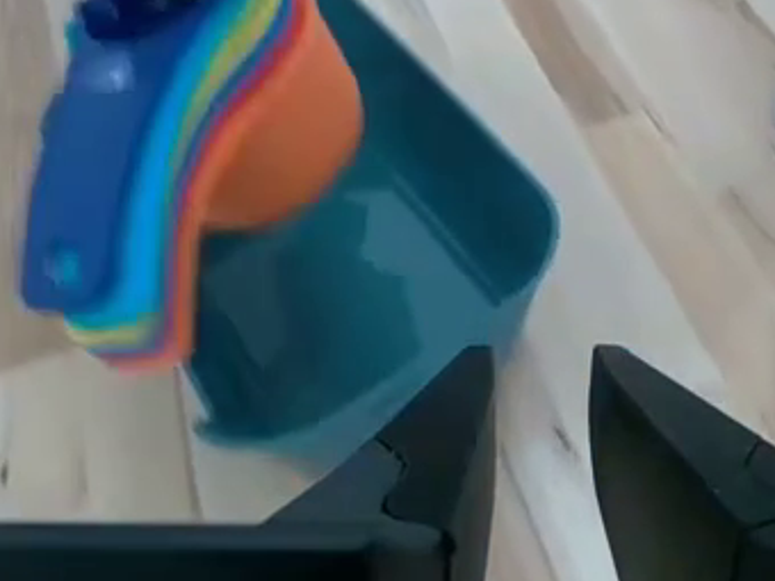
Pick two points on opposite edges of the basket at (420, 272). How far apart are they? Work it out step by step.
Real size ≈ 15.7 cm
Opposite edges: (292, 453), (446, 88)
Size in pixels = √((446 − 292)² + (453 − 88)²) = 396 px
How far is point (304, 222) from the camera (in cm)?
36.6
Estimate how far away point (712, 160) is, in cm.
38.0
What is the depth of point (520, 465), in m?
0.301
